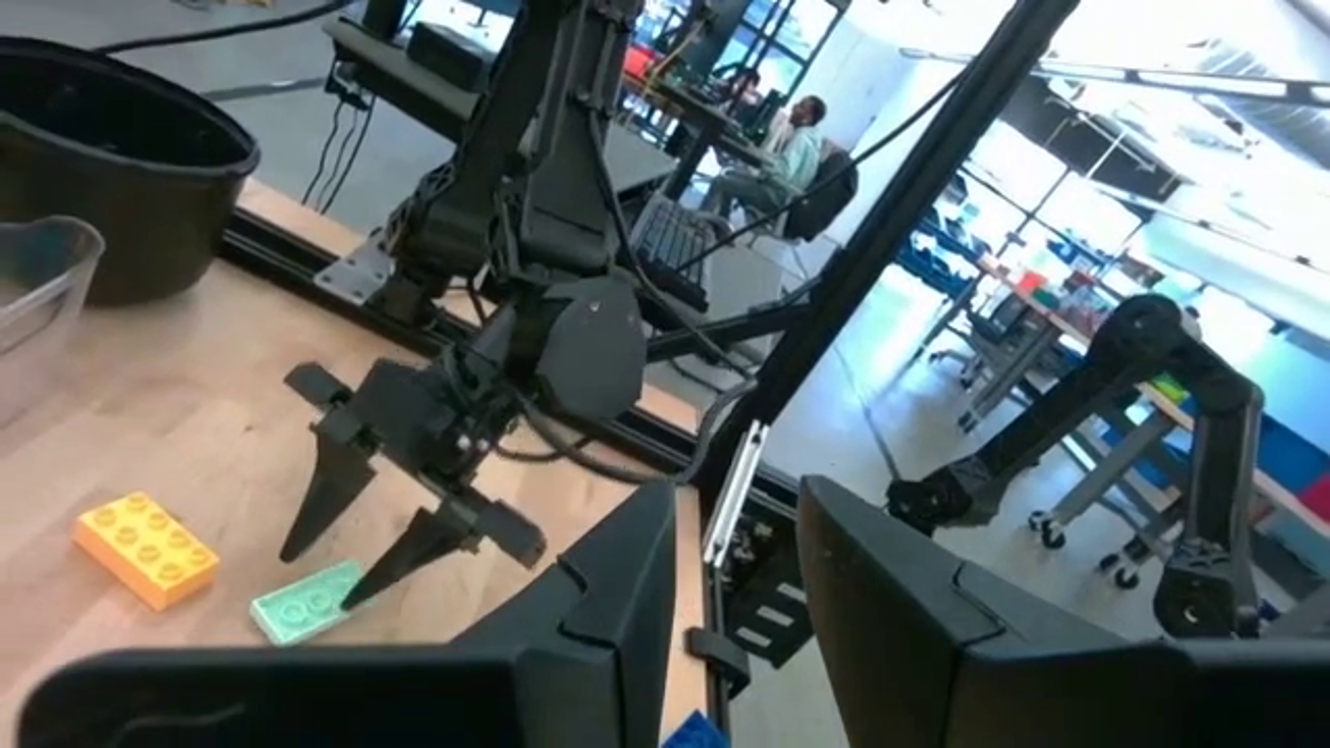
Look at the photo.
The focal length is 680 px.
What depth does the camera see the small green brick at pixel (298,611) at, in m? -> 0.383 metres
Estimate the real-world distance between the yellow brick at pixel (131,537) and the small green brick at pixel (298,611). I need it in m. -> 0.093 metres
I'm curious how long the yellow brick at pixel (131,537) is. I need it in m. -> 0.067 metres
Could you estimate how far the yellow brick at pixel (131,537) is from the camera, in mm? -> 355 millimetres
